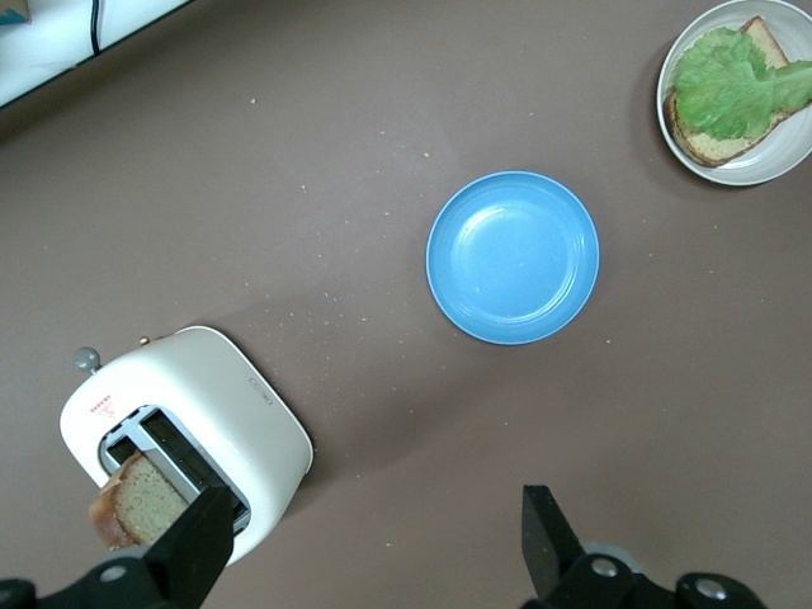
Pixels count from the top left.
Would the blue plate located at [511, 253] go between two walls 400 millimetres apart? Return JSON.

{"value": true}

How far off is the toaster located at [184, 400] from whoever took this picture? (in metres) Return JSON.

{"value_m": 0.448}

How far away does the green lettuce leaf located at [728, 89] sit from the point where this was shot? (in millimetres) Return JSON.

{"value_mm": 526}

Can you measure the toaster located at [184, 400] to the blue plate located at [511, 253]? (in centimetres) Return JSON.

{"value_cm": 38.0}

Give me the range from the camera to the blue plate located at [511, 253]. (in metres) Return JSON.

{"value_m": 0.576}

